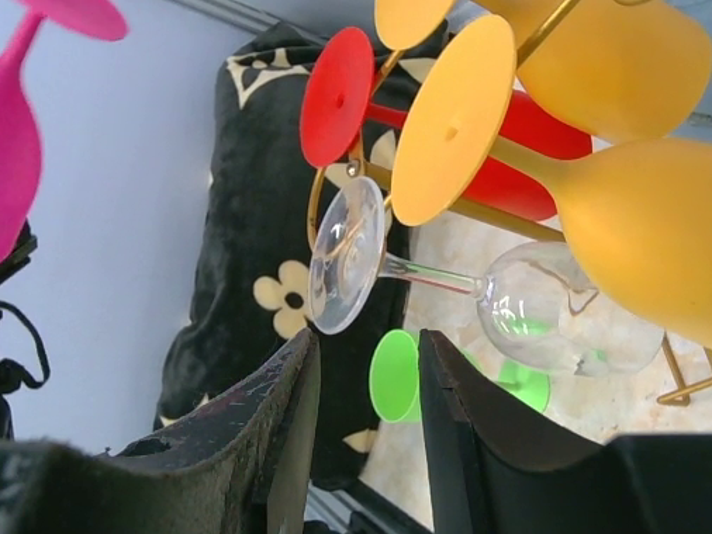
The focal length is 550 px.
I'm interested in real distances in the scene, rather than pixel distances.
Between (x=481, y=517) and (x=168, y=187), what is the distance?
2.938 feet

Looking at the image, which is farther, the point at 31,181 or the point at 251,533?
the point at 31,181

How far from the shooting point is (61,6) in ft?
0.868

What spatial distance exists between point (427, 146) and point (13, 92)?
0.228m

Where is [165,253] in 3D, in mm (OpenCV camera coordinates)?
(-302, -21, 891)

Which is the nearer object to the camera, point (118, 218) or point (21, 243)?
point (21, 243)

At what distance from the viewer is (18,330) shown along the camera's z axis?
79.8cm

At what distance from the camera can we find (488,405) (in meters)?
0.091

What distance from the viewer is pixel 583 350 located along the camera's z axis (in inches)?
10.95

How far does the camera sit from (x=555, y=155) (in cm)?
33.1

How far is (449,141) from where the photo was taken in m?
0.190

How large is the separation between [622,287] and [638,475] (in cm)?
20.5

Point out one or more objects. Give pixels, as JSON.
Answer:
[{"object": "green glass", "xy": [408, 374]}]

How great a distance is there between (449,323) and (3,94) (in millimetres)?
541

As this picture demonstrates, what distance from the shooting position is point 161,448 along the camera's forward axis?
0.240 ft

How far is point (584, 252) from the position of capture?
218 millimetres

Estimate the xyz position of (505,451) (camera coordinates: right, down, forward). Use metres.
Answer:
(0.019, 0.023, 0.068)

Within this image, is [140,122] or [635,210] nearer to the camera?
[635,210]
